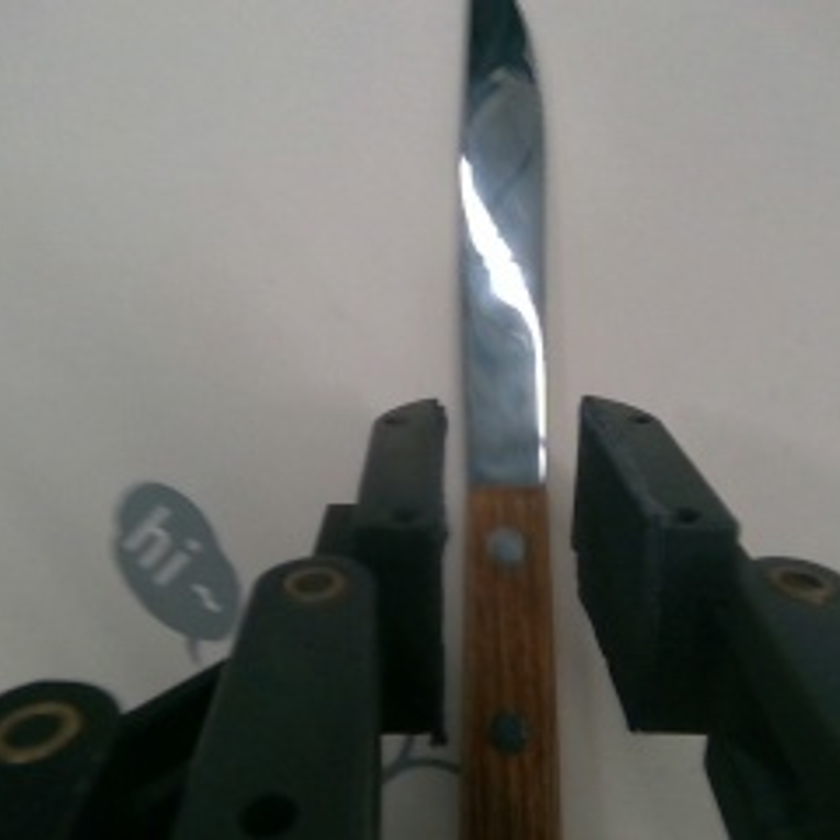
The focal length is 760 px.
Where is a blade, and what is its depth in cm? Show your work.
Location: (498, 169)
Edge pixels: (464, 243), (541, 242)
Span in pixels = √((541 − 464)² + (243 − 242)²) = 77 px
True span ≈ 1.4 cm
Distance = focal length × true span / span in pixels = 760 × 1.4 / 77 = 13.8 cm
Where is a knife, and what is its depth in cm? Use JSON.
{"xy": [509, 754], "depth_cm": 9.6}
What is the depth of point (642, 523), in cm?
7.6
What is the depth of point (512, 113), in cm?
14.2
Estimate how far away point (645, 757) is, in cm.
12.0
